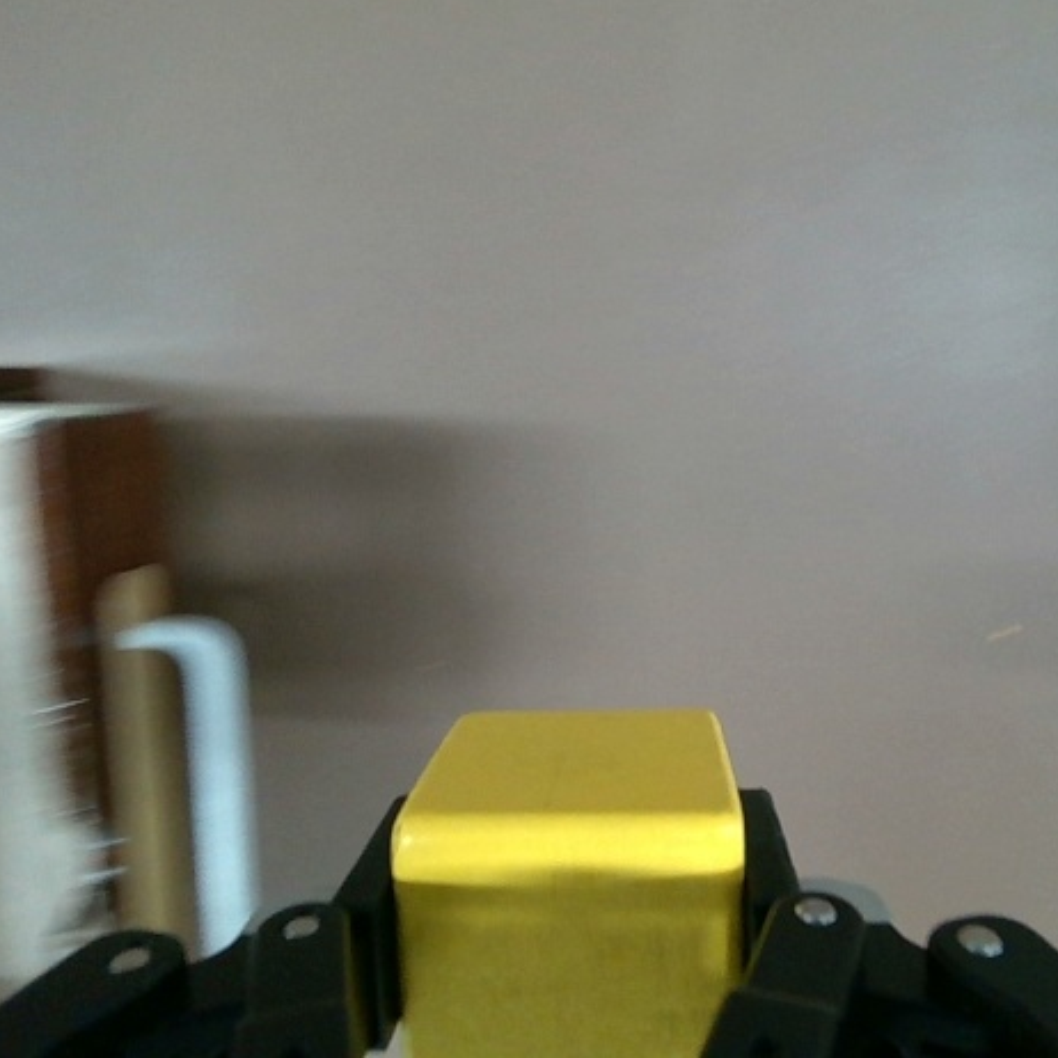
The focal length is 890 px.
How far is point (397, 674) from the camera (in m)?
0.484
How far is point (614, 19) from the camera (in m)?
0.425
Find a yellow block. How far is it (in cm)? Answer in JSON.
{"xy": [566, 846], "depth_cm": 12.8}
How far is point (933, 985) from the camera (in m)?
0.106
